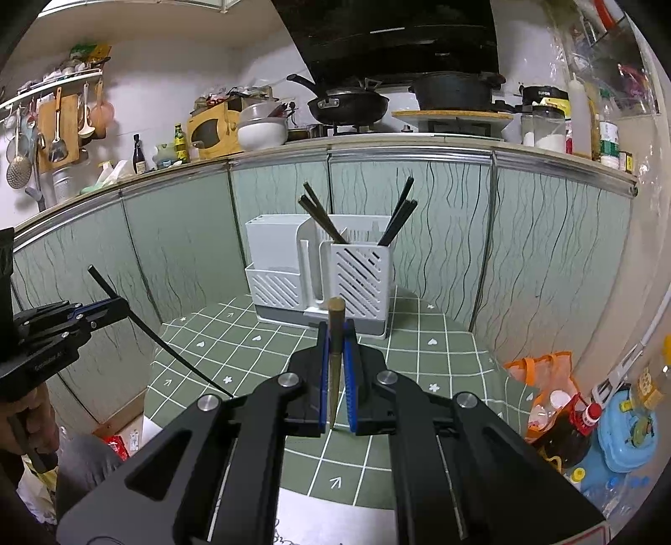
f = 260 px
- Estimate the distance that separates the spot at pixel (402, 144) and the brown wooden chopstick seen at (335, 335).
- roughly 23.9 inches
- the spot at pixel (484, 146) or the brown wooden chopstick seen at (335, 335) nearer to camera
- the brown wooden chopstick seen at (335, 335)
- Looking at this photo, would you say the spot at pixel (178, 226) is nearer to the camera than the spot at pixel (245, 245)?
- yes
